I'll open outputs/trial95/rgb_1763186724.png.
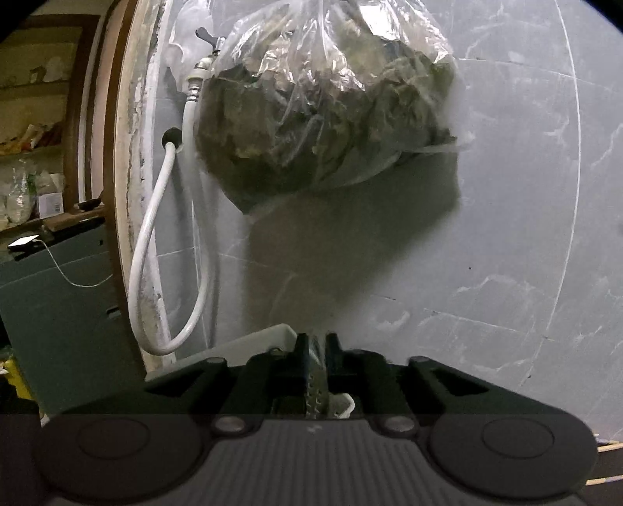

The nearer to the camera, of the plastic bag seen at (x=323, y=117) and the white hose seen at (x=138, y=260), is the plastic bag.
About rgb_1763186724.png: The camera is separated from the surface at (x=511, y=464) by 4cm.
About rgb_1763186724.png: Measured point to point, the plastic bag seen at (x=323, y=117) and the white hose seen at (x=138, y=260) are 32cm apart.
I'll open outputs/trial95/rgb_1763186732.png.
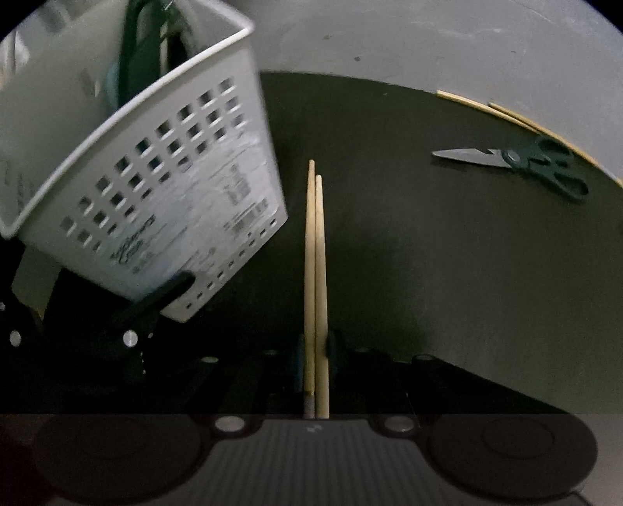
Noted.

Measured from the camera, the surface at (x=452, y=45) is 20cm away.
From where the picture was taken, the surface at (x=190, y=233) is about 14cm away.
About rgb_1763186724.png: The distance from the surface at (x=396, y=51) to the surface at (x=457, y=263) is 23cm.
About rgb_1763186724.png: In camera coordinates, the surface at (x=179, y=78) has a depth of 35cm.
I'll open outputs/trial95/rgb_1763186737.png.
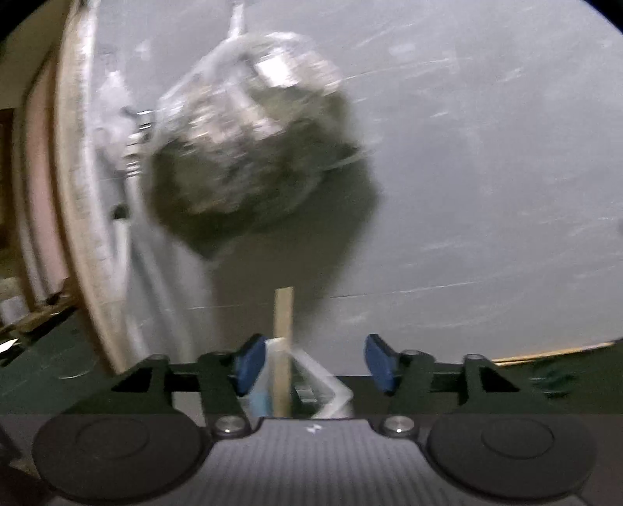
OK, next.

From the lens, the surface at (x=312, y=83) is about 24cm away.
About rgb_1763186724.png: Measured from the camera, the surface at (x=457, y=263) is 30cm away.
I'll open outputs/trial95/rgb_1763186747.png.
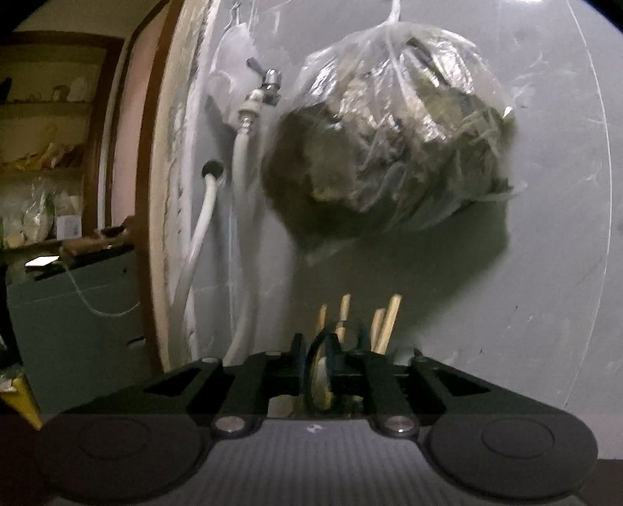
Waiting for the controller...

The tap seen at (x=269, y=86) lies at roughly 37cm from the camera.
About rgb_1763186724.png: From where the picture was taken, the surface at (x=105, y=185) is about 48cm away.
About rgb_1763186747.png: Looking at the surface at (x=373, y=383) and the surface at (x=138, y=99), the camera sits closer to the surface at (x=373, y=383).
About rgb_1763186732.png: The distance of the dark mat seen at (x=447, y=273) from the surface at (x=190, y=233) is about 16cm.
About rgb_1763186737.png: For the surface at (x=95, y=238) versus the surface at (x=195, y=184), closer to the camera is the surface at (x=195, y=184).
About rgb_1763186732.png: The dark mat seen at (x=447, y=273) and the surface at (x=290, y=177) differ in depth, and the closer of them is the dark mat seen at (x=447, y=273).
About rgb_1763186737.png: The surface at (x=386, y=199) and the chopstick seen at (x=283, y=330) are 22cm apart.
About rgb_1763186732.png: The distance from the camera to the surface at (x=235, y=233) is 17cm.
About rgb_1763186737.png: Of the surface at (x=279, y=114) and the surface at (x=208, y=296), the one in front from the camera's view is the surface at (x=279, y=114).
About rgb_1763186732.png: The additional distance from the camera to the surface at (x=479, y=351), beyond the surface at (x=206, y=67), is 8cm.
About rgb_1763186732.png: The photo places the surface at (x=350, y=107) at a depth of 26cm.
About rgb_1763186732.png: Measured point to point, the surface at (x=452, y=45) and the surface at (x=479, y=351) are 28cm apart.
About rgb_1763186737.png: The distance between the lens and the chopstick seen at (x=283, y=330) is 24cm.
